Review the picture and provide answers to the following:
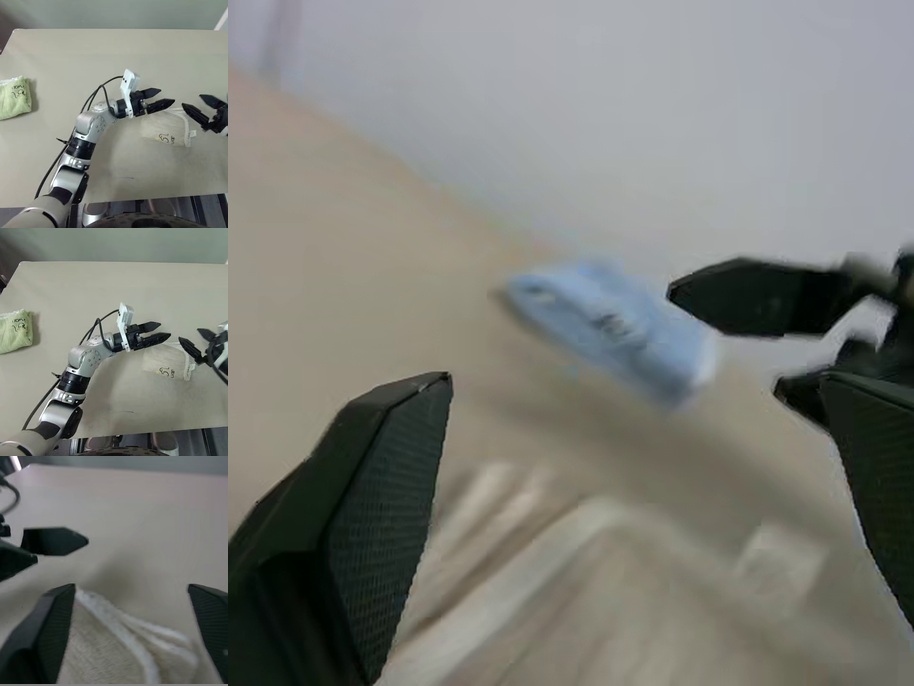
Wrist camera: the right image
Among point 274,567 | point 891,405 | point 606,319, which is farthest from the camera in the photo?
point 606,319

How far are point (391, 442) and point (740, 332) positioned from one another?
6.11 inches

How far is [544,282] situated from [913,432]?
14.79 inches

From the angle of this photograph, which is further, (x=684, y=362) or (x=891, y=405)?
(x=684, y=362)

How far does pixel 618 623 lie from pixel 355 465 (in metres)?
0.198

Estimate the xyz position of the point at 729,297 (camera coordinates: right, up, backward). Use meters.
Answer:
(0.056, 0.016, -0.198)

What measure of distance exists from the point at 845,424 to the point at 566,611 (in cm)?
16.2

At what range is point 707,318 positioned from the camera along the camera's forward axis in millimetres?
199

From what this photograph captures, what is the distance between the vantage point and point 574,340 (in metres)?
0.413

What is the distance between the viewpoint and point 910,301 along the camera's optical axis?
0.572 feet

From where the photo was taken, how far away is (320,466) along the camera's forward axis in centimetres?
6.6

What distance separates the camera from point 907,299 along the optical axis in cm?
17.5

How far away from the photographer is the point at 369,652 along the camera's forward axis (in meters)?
0.067

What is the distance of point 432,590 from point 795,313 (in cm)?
16.5

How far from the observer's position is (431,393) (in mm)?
92

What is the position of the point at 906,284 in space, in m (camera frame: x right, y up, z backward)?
(0.107, 0.019, -0.177)

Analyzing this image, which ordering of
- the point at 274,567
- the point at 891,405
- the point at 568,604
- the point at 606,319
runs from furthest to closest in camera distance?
the point at 606,319 > the point at 568,604 > the point at 891,405 > the point at 274,567

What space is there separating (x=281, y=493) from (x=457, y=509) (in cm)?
18.5

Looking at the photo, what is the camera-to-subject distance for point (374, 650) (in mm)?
69

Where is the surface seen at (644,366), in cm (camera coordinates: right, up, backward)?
(5.5, -1.8, -42.2)

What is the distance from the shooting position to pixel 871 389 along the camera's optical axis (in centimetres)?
8.9

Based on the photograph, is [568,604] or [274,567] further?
[568,604]

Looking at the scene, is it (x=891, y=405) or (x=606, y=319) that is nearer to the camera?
(x=891, y=405)
